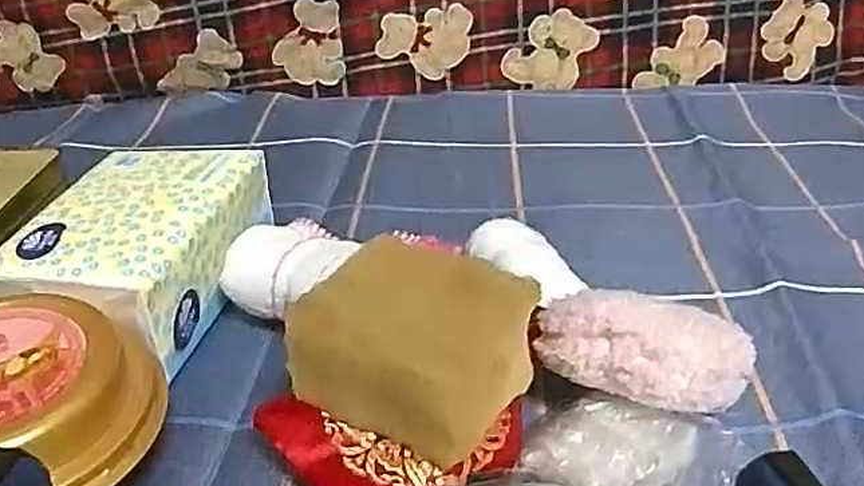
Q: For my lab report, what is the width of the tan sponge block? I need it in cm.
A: 7 cm
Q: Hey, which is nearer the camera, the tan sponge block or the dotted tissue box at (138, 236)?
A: the tan sponge block
